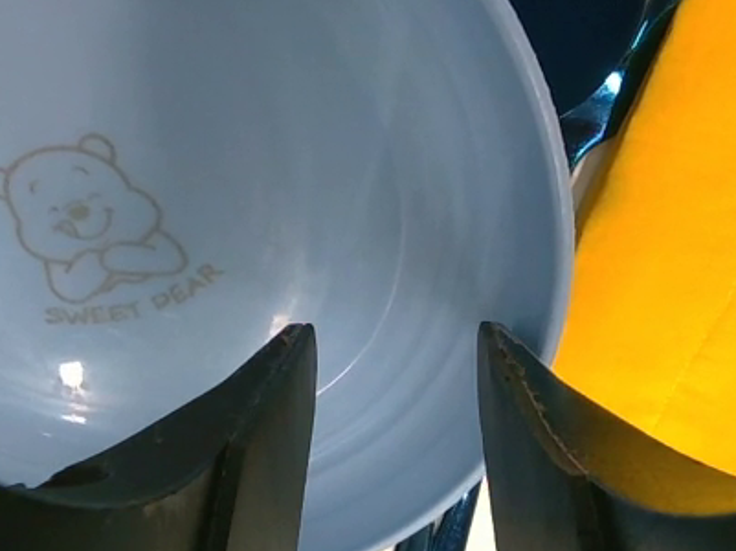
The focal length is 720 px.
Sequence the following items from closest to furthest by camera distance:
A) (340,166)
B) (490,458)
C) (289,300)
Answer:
(490,458)
(340,166)
(289,300)

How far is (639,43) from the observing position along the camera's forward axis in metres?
0.130

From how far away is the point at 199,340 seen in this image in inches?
7.20

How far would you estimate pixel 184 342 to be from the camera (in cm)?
18.4

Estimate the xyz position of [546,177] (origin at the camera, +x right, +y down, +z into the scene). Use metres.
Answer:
(0.031, -0.017, 0.123)

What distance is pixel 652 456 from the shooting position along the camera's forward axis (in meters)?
0.081

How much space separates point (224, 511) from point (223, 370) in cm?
11.0

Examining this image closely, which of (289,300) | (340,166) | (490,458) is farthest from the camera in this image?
(289,300)

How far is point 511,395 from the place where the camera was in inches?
4.18

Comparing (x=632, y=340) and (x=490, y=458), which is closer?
(x=490, y=458)

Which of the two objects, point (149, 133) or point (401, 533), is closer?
point (149, 133)

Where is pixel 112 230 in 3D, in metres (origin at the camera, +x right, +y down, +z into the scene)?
(-0.059, -0.010, 0.167)

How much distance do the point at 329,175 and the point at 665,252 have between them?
76mm

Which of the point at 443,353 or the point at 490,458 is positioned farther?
the point at 443,353

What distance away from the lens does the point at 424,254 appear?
15.6 cm

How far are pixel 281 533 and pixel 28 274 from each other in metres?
0.102

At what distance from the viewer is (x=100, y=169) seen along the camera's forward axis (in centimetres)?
15.8

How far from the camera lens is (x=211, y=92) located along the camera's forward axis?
0.146m

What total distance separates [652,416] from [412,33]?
4.67 inches

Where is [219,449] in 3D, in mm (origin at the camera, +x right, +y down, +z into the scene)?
(-17, 20, 85)

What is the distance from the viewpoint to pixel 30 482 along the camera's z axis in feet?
0.653

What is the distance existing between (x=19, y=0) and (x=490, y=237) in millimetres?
102

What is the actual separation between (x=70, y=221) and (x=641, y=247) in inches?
5.07
